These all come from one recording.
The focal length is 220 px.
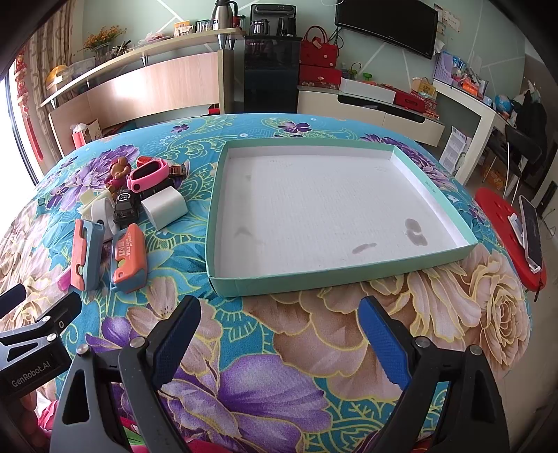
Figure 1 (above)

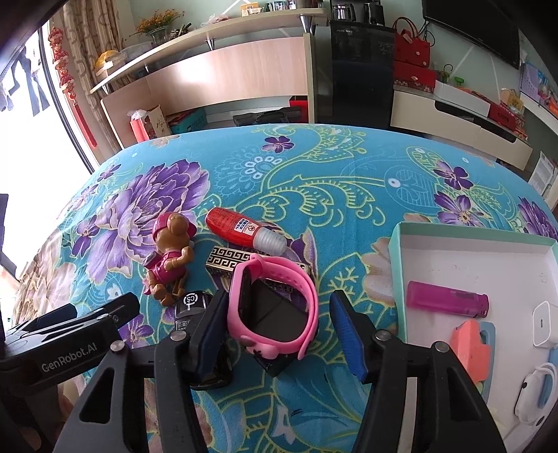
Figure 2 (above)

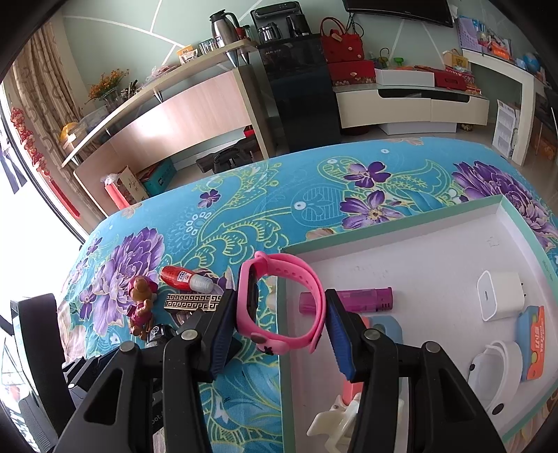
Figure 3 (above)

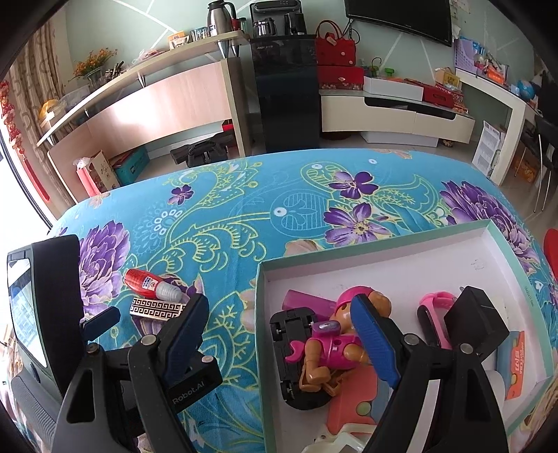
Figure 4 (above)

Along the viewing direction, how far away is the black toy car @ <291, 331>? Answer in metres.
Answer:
roughly 0.14 m
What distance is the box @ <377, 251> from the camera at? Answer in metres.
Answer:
roughly 0.18 m
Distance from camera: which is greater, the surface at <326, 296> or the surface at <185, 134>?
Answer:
the surface at <185, 134>
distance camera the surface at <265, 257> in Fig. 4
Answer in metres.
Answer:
roughly 0.22 m
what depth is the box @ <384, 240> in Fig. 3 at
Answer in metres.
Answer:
roughly 0.19 m
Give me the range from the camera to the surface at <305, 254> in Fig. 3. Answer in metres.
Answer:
roughly 0.20 m
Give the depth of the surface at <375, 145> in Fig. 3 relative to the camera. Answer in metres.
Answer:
roughly 0.31 m
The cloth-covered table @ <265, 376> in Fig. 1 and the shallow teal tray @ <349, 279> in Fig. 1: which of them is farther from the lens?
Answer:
the shallow teal tray
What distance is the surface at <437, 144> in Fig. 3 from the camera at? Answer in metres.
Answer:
roughly 0.27 m
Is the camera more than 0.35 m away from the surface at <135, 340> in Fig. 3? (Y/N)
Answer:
N
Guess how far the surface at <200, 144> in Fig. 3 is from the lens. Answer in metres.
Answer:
roughly 1.48 m
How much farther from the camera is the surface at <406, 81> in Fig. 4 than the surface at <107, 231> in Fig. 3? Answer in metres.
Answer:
0.56 m
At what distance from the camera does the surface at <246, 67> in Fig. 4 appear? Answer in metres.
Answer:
roughly 1.00 m
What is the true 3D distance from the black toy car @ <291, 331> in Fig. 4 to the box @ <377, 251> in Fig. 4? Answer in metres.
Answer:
roughly 0.11 m
